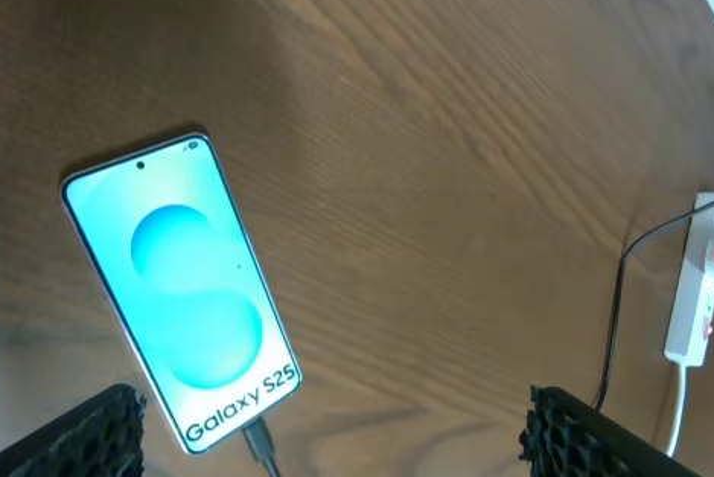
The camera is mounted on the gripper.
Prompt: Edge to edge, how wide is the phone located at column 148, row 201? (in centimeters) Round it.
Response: ~7 cm

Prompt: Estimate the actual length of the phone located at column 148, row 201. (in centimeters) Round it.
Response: ~14 cm

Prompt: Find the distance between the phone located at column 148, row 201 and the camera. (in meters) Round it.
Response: ~0.22 m

